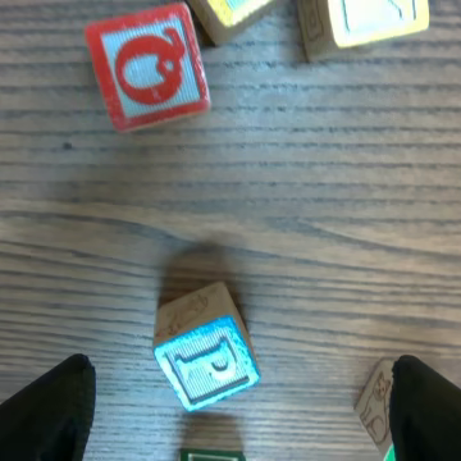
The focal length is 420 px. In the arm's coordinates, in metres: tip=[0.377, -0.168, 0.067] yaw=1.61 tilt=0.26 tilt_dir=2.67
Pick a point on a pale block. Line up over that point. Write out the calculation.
Pale block: at (345, 24)
Spot straight below the gripper: (214, 286)
Gap right in the picture: about 0.037 m
Gap up in the picture: about 0.086 m
Picture right, in the arm's axes = (cos(yaw), sin(yaw)) = (cos(1.61), sin(1.61)) = (-0.039, 0.999)
Picture up, in the arm's axes = (-sin(yaw), cos(yaw)) = (-0.999, -0.039)
Move = gap right * picture right + gap up * picture up = 0.037 * (-0.039, 0.999) + 0.086 * (-0.999, -0.039) = (-0.087, 0.034) m
New position = tip + move = (0.377, -0.168) + (-0.087, 0.034) = (0.290, -0.134) m
Length of the move = sqrt((-0.087)^2 + 0.034^2) = 0.093 m
Lined up before moving (within 0.02 m)? 0.093 >= 0.02, so no
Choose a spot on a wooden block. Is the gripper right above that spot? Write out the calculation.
Wooden block: at (146, 55)
Spot straight below the gripper: (214, 286)
Gap right in the picture: about -0.019 m
Gap up in the picture: about 0.076 m
Picture right, in the arm's axes = (cos(yaw), sin(yaw)) = (cos(1.61), sin(1.61)) = (-0.039, 0.999)
Picture up, in the arm's axes = (-sin(yaw), cos(yaw)) = (-0.999, -0.039)
Move = gap right * picture right + gap up * picture up = -0.019 * (-0.039, 0.999) + 0.076 * (-0.999, -0.039) = (-0.075, -0.022) m
New position = tip + move = (0.377, -0.168) + (-0.075, -0.022) = (0.302, -0.190) m
Length of the move = sqrt((-0.075)^2 + (-0.022)^2) = 0.078 m
Lined up (within 0.02 m)? 0.078 >= 0.02, so no
